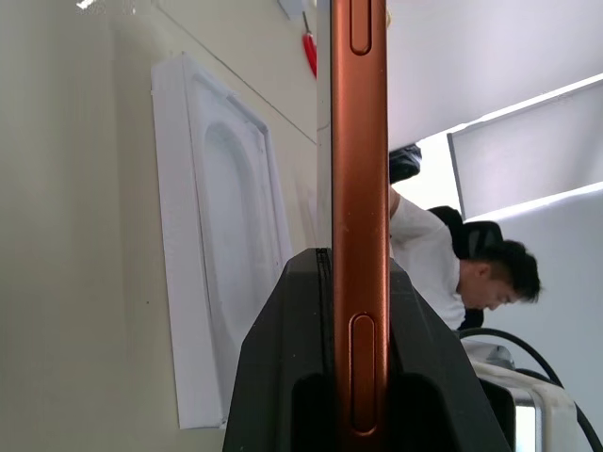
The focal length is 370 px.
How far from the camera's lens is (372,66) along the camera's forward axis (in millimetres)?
65

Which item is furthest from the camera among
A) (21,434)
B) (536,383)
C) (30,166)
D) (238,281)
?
(238,281)

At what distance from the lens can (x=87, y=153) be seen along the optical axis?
0.148 meters

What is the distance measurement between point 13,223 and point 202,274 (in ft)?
0.259

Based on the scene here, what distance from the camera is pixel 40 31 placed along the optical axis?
0.144 meters

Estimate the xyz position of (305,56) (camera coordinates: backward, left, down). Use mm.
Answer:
(-544, -7, -254)

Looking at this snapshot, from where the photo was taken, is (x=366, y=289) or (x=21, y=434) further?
(x=21, y=434)

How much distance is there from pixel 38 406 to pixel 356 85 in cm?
12.2

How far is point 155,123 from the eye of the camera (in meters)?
0.191

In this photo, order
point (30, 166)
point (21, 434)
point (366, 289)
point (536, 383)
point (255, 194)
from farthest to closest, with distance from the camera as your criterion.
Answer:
point (255, 194) → point (536, 383) → point (30, 166) → point (21, 434) → point (366, 289)

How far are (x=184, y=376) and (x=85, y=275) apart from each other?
2.32 inches

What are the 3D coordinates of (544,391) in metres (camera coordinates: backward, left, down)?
(-0.151, -0.100, 0.067)

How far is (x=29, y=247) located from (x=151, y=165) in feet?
0.244

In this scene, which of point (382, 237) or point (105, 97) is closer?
point (382, 237)

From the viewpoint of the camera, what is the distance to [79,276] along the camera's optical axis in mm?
130

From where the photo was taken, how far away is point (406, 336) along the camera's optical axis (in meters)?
0.065

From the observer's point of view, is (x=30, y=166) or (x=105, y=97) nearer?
(x=30, y=166)

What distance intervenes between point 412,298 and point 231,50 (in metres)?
0.296

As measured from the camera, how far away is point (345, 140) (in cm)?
6.4

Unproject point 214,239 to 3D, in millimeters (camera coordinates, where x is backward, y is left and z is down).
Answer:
(-202, 47, 6)

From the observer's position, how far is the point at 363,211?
0.062 metres

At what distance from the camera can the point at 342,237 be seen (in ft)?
0.203

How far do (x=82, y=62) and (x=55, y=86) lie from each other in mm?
24
